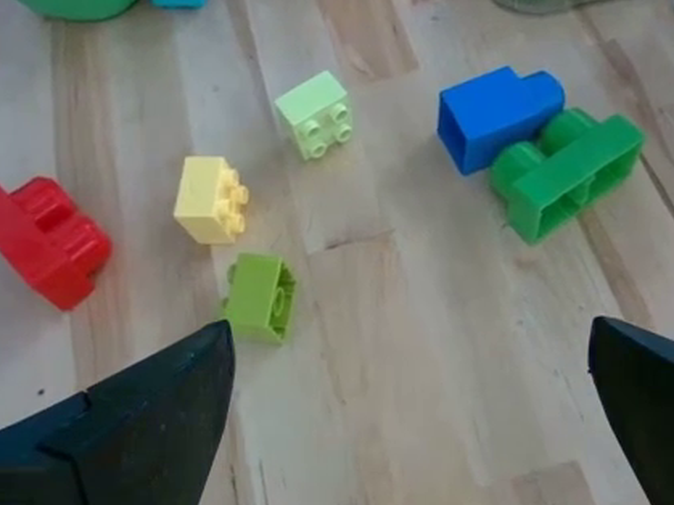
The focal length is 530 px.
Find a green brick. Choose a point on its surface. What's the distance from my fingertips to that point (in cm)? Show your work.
Where the fingertips would meet: at (427, 350), depth: about 10.9 cm
Green brick: at (558, 174), depth: about 22.9 cm
Forward = object depth - fingertip depth = 22.9 - 10.9 = 12.0 cm
Right of the fingertips: about 6.9 cm
Down from the fingertips: about -5.6 cm
Total distance = sqrt(forward^2 + right^2 + down^2) = sqrt(12.0^2 + 6.9^2 + (-5.6)^2) = 14.9 cm
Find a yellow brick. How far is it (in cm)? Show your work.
Location: (211, 201)
Edge pixels: (205, 244), (218, 158)
Apparent span = sqrt((218 - 205)^2 + (244 - 158)^2) = 87 px
True span: about 4.2 cm
Distance = focal length * true span / apparent span = 530 * 4.2 / 87 = 25.6 cm
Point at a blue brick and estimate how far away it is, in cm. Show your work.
Location: (497, 108)
Edge pixels: (442, 142), (554, 77)
Apparent span = sqrt((554 - 442)^2 + (142 - 77)^2) = 129 px
True span: about 6.1 cm
Distance = focal length * true span / apparent span = 530 * 6.1 / 129 = 25.1 cm
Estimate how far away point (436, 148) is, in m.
0.277
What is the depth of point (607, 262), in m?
0.246
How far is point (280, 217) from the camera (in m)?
0.268
